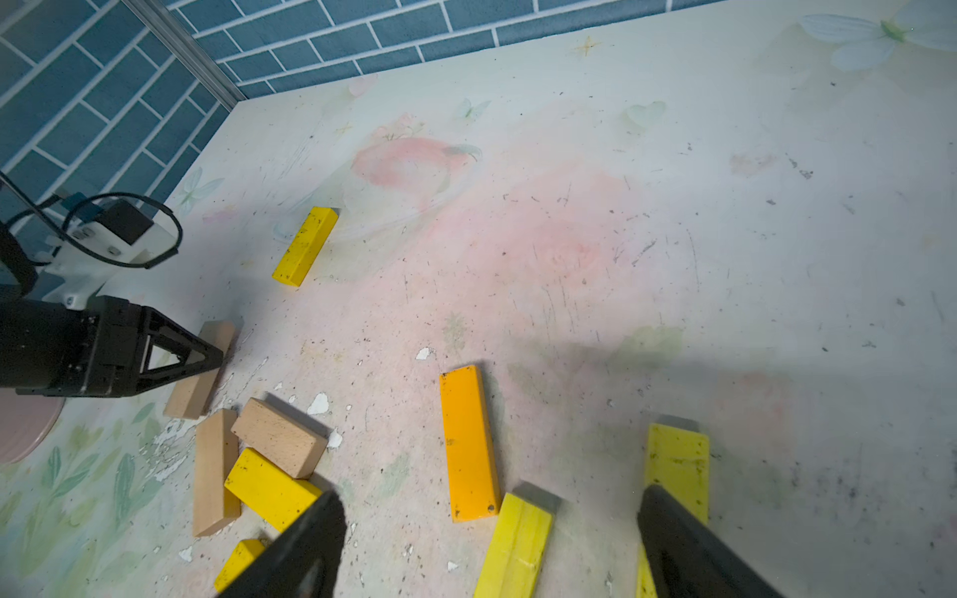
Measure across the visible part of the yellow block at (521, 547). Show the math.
Physical size ≈ 2.9 cm
Edge pixels: (492, 539), (543, 554)
Apparent size = √((543 − 492)² + (554 − 539)²) = 53 px
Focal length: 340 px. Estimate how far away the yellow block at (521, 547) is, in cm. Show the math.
Distance = focal length × physical size ÷ apparent size = 340 × 2.9 ÷ 53 = 18.6 cm
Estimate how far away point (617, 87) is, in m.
0.346
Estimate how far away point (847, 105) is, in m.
0.260
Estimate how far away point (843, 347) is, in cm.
19.4
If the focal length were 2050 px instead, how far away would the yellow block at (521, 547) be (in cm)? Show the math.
Distance = focal length × physical size ÷ apparent size = 2050 × 2.9 ÷ 53 = 112.2 cm
